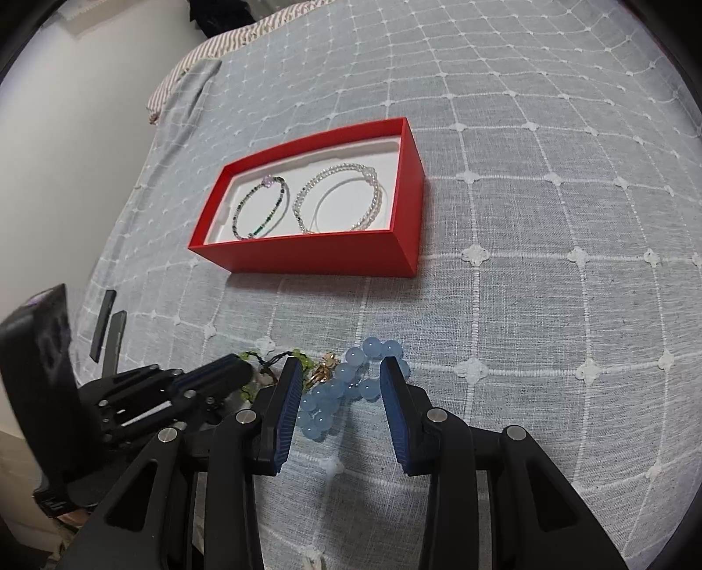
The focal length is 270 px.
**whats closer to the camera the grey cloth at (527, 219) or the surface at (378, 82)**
the grey cloth at (527, 219)

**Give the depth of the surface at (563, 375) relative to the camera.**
3.6 inches

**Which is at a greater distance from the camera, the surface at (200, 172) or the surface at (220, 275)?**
the surface at (200, 172)

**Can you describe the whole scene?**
An open red box with a white inside sits on a grey patterned cloth and holds two beaded bracelets, one clear and one with dark and green beads. In front of it lie a strand of light blue round beads and some green and gold-coloured pieces. The black jaws of a gripper reach in from the bottom, and a pale wall is visible on the left.

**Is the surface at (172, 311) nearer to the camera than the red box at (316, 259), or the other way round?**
the red box at (316, 259)

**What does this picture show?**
A black gripper is over some beaded jewellery on a patterned cloth, with an open red box holding two bracelets nearby.

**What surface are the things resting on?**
They are on a grey cloth with a white grid pattern and small white flower-like shapes.

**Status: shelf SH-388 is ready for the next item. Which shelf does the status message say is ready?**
Shelf SH-388

